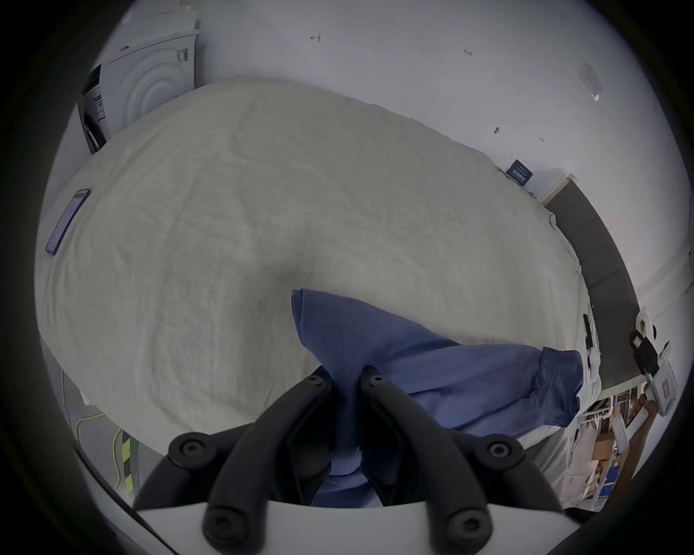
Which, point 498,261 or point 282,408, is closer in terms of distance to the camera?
point 282,408

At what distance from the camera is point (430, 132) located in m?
0.679

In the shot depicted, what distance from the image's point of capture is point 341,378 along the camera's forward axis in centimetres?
9.5

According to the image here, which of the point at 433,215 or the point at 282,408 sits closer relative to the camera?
the point at 282,408

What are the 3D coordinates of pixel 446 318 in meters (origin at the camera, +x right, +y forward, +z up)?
(0.137, 0.259, -0.055)

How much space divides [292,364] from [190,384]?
0.357ft

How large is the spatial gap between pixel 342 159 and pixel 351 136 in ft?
0.410

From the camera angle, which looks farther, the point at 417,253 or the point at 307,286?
the point at 417,253

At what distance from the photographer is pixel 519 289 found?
0.351 metres

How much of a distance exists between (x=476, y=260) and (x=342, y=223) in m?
0.258

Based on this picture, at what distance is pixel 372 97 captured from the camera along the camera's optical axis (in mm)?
719

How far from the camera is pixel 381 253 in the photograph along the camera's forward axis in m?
0.275

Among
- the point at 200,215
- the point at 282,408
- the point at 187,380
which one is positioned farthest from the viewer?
the point at 200,215

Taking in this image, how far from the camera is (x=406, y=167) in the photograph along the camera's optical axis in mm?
410

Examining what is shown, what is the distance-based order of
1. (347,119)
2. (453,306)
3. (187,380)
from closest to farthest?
(187,380)
(453,306)
(347,119)

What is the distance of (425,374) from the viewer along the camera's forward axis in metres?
0.188

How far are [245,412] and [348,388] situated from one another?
13.3 cm

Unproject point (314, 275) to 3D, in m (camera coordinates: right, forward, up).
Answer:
(-0.038, 0.233, 0.004)

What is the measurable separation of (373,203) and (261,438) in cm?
32.6

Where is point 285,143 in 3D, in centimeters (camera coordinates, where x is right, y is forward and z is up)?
(-12.2, 33.4, 26.3)

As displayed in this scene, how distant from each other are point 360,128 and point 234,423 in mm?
646

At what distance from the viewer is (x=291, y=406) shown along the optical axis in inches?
2.66

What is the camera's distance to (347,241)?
10.56 inches
